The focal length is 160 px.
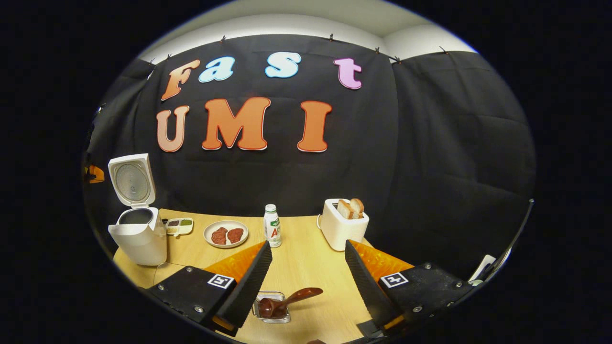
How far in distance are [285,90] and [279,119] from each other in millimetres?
195

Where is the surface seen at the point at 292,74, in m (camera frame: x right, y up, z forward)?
(-0.088, 0.635, 0.687)

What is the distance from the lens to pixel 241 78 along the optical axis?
2.052 feet

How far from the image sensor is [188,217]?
65.2cm

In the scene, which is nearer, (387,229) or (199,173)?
(199,173)

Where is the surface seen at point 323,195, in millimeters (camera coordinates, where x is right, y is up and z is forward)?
(90, -140, 891)

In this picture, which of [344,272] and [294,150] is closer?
[344,272]

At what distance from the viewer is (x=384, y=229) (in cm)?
89.9

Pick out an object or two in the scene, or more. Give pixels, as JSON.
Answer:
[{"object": "rice cooker", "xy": [138, 224]}, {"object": "small clear container", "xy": [272, 308]}, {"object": "wooden spoon", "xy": [310, 293]}]

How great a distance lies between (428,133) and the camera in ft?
2.142

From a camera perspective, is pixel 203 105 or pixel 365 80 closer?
pixel 203 105

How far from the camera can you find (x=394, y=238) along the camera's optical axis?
2.628 ft

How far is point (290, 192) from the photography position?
84.8 centimetres

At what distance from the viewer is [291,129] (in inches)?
30.19

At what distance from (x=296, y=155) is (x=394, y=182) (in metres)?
0.655

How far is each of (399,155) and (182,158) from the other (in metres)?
1.350

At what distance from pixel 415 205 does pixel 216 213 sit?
118.8cm

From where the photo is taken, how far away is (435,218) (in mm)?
566
